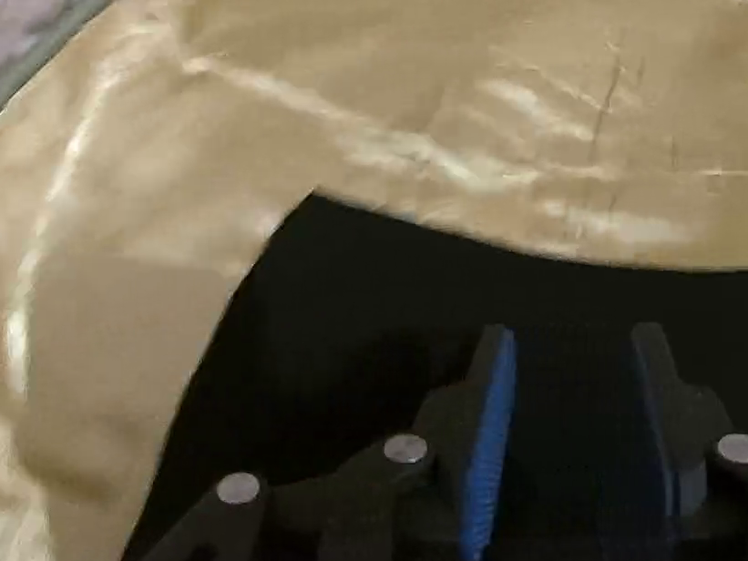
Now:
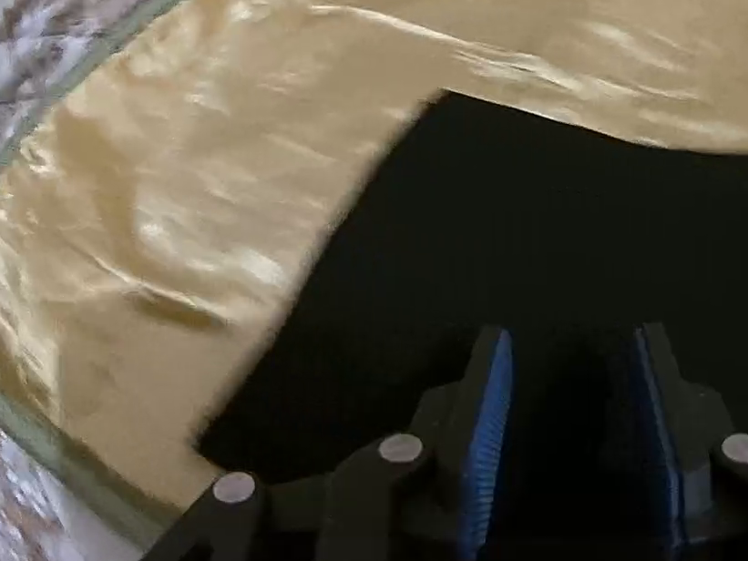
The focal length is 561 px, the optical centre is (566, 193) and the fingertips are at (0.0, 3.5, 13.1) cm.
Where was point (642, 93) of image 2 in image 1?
[543, 172]
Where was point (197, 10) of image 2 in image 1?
[60, 75]
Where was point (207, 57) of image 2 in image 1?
[69, 137]
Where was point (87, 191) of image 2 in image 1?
out of view
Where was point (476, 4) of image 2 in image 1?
[371, 48]
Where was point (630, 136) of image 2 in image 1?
[522, 238]
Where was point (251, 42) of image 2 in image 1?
[115, 116]
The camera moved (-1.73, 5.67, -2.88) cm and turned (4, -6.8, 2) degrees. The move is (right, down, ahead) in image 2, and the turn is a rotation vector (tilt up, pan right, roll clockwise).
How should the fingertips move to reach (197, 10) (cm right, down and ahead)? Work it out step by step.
Match in image 1: (60, 75)
Lens distortion: too large to triangulate
Depth ≈ 21.5 cm
Right of the camera ≈ -17.7 cm
Down from the camera ≈ -8.7 cm
Offset = (right, down, depth) - fingertips = (-17.7, -8.7, 21.5) - (0.0, 3.5, 13.1) = (-17.7, -12.2, 8.4) cm
Between the fingers? no
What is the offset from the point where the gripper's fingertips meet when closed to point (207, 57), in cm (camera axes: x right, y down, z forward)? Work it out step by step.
Match in image 1: (69, 137)
Lens distortion: too large to triangulate
Depth ≈ 21.1 cm
Right of the camera ≈ -16.3 cm
Down from the camera ≈ -6.1 cm
Offset = (right, down, depth) - fingertips = (-16.3, -6.1, 21.1) - (0.0, 3.5, 13.1) = (-16.3, -9.6, 8.0) cm
Between the fingers? no
